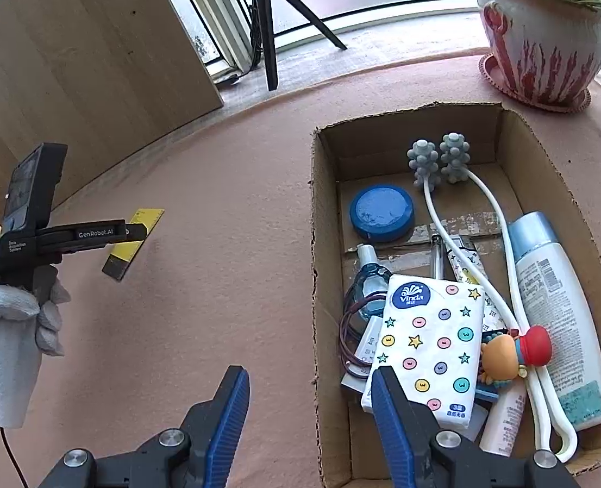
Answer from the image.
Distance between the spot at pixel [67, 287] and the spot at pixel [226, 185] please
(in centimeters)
About 26.2 cm, straight-line.
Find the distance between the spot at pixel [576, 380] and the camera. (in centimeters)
Estimated at 12.4 cm.
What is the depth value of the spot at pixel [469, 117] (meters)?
Estimated at 0.237 m.
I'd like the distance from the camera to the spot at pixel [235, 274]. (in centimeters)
I'd say 28.9 cm.
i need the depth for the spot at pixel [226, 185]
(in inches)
It's about 14.1 in away.
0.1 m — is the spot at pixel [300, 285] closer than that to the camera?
No.
